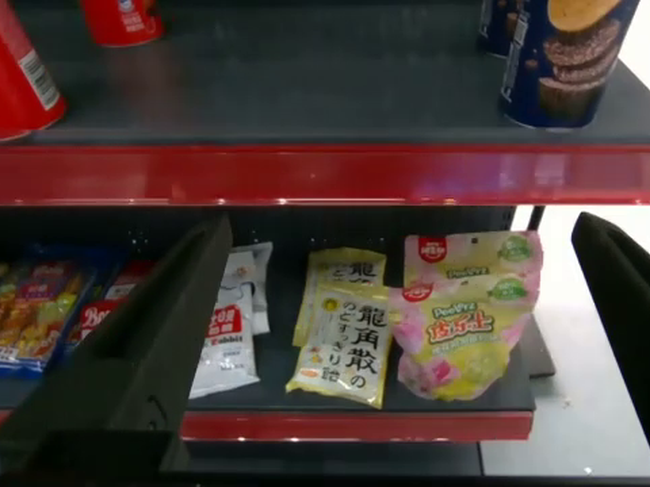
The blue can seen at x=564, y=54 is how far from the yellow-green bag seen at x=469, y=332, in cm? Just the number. 35.9
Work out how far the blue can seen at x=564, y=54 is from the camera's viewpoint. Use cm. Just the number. 24.6
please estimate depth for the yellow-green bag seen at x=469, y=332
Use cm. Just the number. 52.8
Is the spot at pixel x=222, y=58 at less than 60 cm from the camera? yes
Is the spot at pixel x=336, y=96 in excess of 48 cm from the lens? no
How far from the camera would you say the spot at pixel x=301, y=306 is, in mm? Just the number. 703
